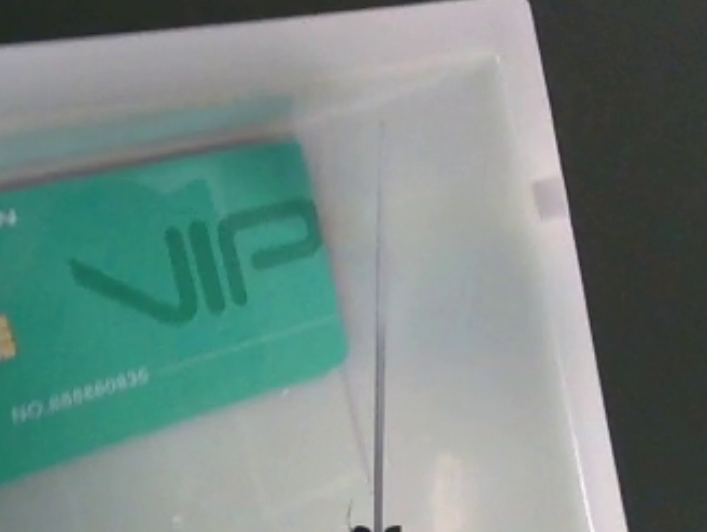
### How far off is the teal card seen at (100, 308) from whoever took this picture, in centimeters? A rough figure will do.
17 centimeters

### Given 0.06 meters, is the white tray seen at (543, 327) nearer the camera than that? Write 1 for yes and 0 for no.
0

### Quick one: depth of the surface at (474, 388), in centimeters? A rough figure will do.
17 centimeters

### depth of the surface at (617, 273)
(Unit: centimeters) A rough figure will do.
26 centimeters

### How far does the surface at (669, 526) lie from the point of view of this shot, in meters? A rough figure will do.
0.27 meters

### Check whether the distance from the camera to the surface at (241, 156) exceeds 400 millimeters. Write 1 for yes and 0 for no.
0

